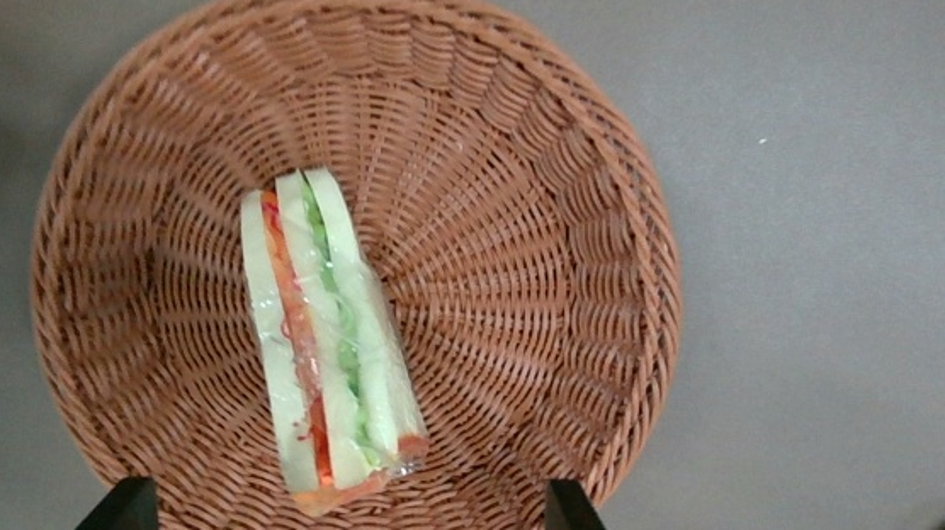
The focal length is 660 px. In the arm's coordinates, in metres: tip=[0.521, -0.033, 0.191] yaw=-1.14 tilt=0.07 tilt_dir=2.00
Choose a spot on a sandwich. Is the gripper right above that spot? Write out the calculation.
Sandwich: at (325, 345)
Going straight down, the gripper lands at: (389, 376)
Error right in the picture ≈ -0.025 m
Error up in the picture ≈ 0.011 m
Picture right, in the arm's axes = (cos(yaw), sin(yaw)) = (cos(-1.14), sin(-1.14)) = (0.418, -0.909)
Picture up, in the arm's axes = (-sin(yaw), cos(yaw)) = (0.909, 0.418)
Move = error right * picture right + error up * picture up = -0.025 * (0.418, -0.909) + 0.011 * (0.909, 0.418) = (0.000, 0.027) m
New position = tip + move = (0.521, -0.033) + (0.000, 0.027) = (0.521, -0.006) m
Distance to move = sqrt(0.000^2 + 0.027^2) = 0.027 m
Lined up (within 0.02 m)? 0.027 >= 0.02, so no
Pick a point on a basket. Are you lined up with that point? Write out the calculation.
Basket: at (629, 235)
Going straight down, the gripper lands at: (389, 376)
Error right in the picture ≈ 0.100 m
Error up in the picture ≈ 0.049 m
Picture right, in the arm's axes = (cos(yaw), sin(yaw)) = (cos(-1.14), sin(-1.14)) = (0.418, -0.909)
Picture up, in the arm's axes = (-sin(yaw), cos(yaw)) = (0.909, 0.418)
Move = error right * picture right + error up * picture up = 0.100 * (0.418, -0.909) + 0.049 * (0.909, 0.418) = (0.086, -0.070) m
New position = tip + move = (0.521, -0.033) + (0.086, -0.070) = (0.607, -0.103) m
Distance to move = sqrt(0.086^2 + (-0.070)^2) = 0.111 m
Lined up (within 0.02 m)? 0.111 >= 0.02, so no
